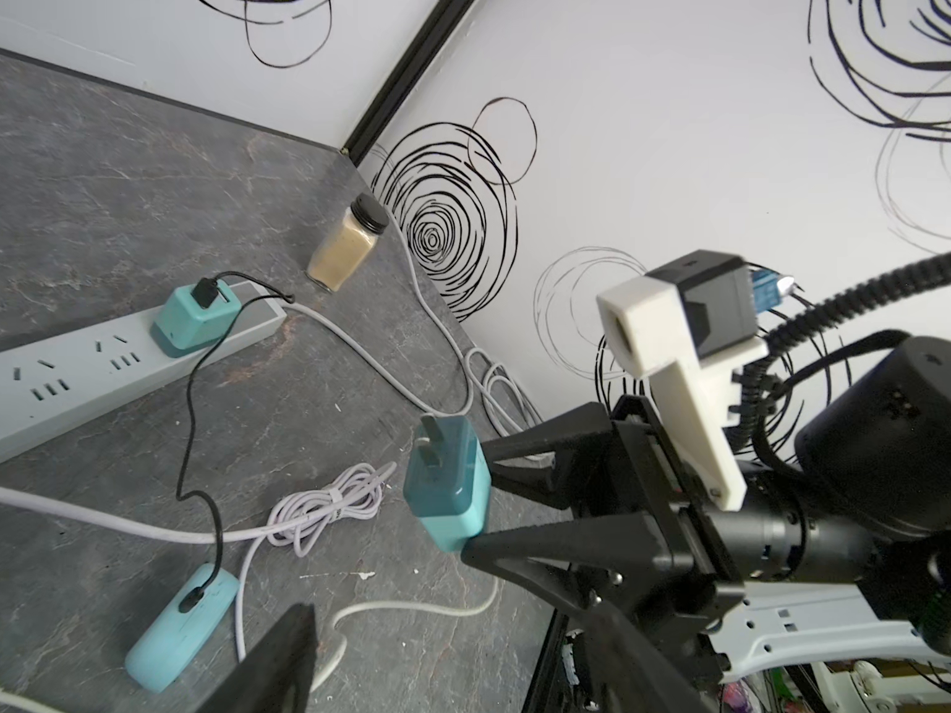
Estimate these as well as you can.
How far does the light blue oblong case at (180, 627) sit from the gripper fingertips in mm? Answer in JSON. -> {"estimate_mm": 193}
